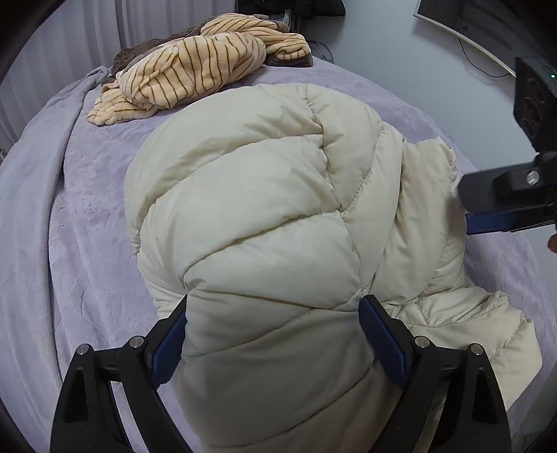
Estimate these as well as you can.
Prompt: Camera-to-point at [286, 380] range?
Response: 8.4 cm

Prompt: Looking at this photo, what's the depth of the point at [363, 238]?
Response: 11.6 cm

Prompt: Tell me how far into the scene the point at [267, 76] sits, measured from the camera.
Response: 37.5 cm

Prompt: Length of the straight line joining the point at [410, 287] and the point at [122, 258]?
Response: 24.4 cm

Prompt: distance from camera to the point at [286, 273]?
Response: 8.7 cm

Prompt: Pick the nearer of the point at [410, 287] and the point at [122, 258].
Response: the point at [410, 287]

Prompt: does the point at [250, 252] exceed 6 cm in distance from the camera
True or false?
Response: true

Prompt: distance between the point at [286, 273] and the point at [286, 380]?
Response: 5.2 cm

